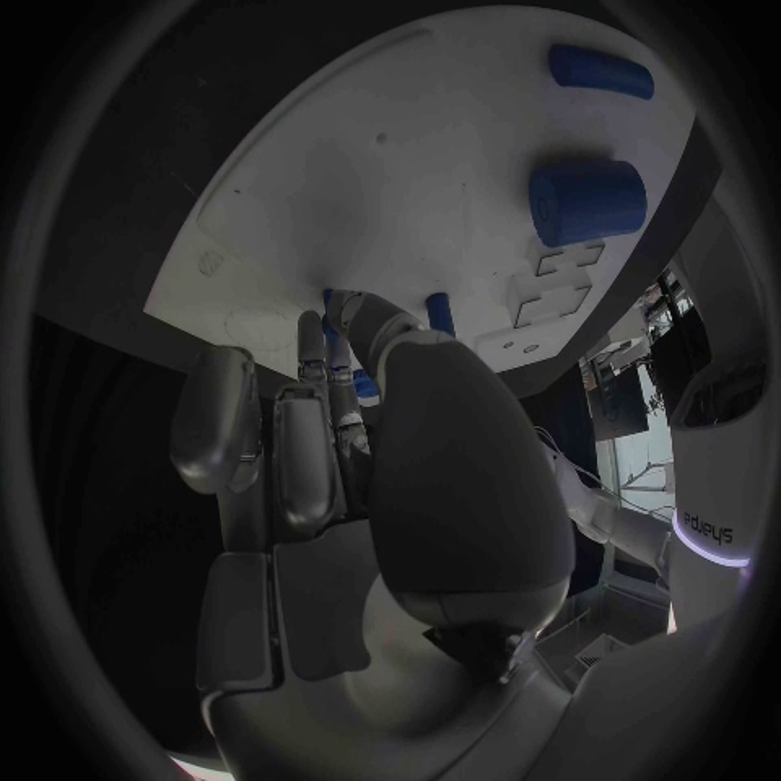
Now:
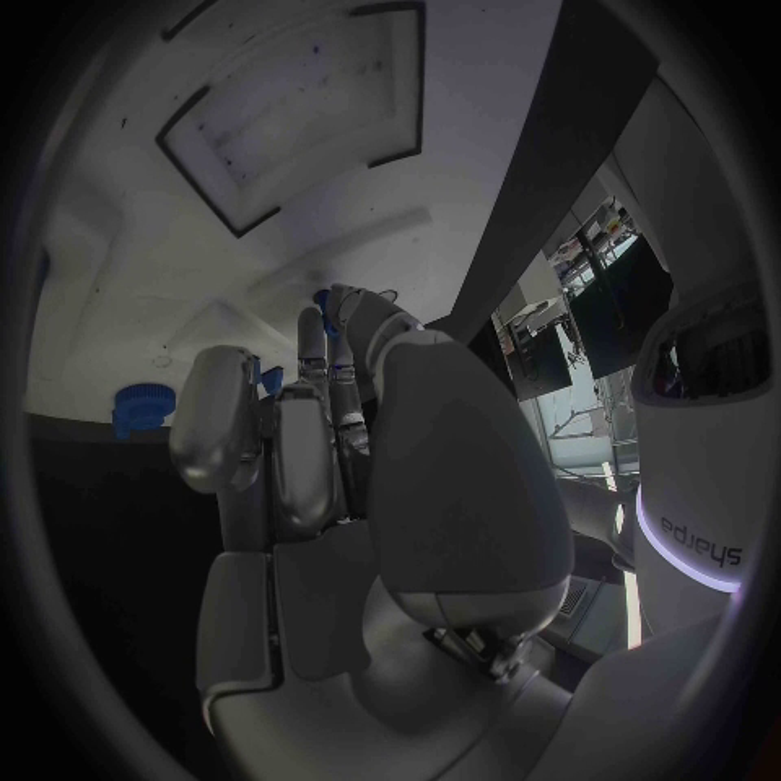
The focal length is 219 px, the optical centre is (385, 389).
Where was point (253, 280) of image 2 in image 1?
[487, 334]
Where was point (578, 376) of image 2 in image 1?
[657, 423]
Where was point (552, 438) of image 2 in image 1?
[626, 488]
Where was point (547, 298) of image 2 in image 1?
[631, 337]
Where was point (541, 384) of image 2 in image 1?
[619, 426]
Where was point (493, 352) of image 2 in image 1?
[577, 389]
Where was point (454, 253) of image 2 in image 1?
[569, 327]
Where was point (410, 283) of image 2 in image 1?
[545, 342]
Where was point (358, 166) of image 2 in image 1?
[556, 314]
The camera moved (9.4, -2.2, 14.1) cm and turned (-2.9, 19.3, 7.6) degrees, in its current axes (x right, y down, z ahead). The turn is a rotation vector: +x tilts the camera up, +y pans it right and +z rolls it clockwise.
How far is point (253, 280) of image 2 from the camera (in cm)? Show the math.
Match in image 1: (487, 334)
Lens distortion: too large to triangulate
Depth ≈ 9.8 cm
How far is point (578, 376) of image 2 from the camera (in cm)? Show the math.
Match in image 1: (657, 423)
Lens distortion: too large to triangulate
Depth ≈ 259.4 cm
